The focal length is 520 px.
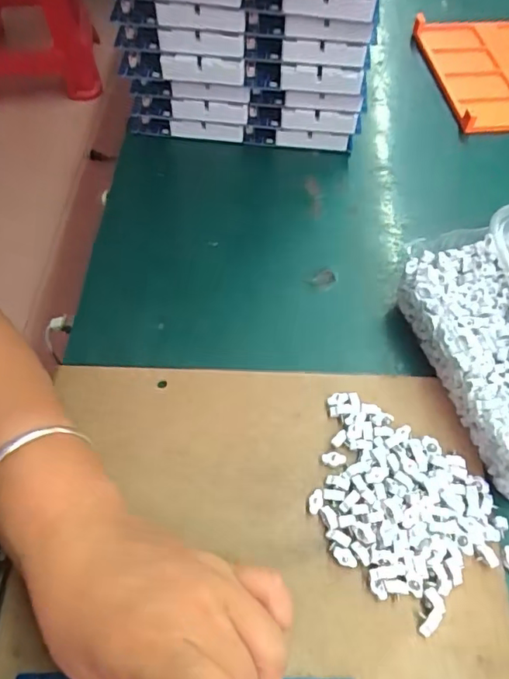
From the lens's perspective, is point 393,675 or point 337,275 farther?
point 337,275

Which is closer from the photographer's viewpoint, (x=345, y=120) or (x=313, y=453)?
(x=313, y=453)

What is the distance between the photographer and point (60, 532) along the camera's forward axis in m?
0.226

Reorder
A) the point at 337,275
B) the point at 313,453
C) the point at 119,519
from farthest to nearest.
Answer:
the point at 337,275 → the point at 313,453 → the point at 119,519

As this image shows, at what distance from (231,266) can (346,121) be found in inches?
6.37

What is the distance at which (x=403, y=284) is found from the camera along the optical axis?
1.142 feet

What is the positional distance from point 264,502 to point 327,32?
0.322 meters

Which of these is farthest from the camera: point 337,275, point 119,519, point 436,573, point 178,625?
point 337,275

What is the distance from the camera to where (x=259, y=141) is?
463 millimetres

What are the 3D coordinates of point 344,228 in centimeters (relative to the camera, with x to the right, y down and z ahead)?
(7.1, -8.5, 41.0)

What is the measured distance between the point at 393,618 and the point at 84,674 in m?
0.152

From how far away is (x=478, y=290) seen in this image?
0.337 metres

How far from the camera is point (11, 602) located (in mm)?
257

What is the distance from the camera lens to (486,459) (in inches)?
11.89

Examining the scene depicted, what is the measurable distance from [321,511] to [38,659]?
159mm

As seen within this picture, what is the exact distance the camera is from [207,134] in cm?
46.2

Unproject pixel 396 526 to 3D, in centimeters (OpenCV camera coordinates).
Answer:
(7.9, 10.3, 27.7)

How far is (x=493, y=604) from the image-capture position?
0.263 meters

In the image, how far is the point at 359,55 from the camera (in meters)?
0.390

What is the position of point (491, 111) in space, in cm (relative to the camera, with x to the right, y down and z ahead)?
(22.1, -20.9, 48.5)

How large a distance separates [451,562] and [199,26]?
39.1 cm

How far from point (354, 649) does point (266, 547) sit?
0.066 meters

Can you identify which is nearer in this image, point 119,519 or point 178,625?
point 178,625
